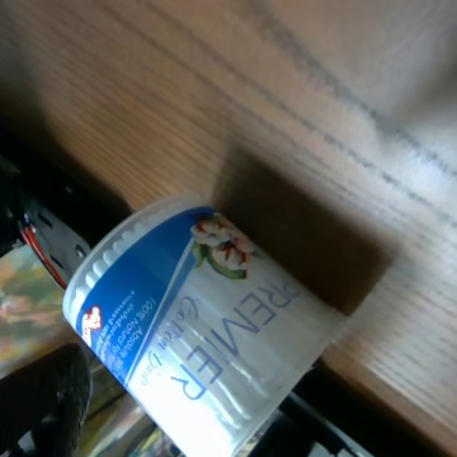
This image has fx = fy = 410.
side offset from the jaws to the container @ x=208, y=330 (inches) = 1.0 to the left
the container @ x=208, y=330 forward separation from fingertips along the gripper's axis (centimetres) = 3.5
